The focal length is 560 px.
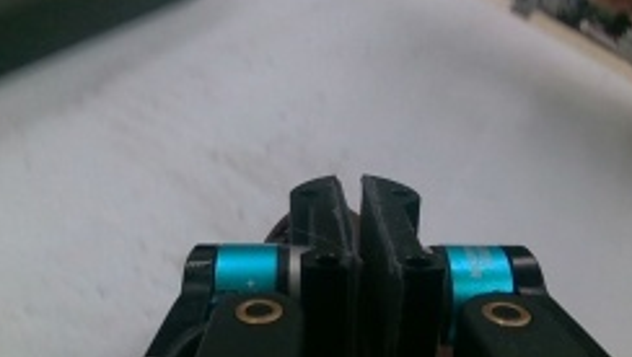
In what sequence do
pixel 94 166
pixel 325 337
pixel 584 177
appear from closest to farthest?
1. pixel 325 337
2. pixel 94 166
3. pixel 584 177

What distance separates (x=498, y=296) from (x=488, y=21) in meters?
0.409

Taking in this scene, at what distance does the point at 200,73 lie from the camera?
0.854ft

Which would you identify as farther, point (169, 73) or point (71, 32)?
point (169, 73)

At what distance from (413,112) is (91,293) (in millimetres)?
196

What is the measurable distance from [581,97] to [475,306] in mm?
375

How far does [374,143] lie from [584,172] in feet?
0.448

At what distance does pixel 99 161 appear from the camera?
198 millimetres

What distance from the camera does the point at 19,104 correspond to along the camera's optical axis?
204 millimetres

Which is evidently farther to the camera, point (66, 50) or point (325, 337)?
point (66, 50)

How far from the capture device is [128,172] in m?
0.199

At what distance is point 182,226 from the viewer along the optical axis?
189 millimetres

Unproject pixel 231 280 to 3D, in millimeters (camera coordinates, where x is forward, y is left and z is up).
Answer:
(88, 13, -16)

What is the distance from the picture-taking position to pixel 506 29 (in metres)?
0.452

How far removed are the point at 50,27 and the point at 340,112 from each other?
0.131m

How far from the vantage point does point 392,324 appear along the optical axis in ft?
0.275

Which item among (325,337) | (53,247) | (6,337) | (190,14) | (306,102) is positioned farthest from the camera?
(190,14)

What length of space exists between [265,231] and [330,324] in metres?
0.117

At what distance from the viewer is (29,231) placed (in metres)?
0.167

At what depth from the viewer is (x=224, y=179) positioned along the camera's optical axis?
0.214 meters

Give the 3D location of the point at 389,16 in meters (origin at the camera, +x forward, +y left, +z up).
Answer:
(0.387, -0.049, 0.108)

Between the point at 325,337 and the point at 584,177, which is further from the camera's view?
the point at 584,177

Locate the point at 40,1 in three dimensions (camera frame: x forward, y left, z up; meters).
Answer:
(0.206, 0.101, 0.064)
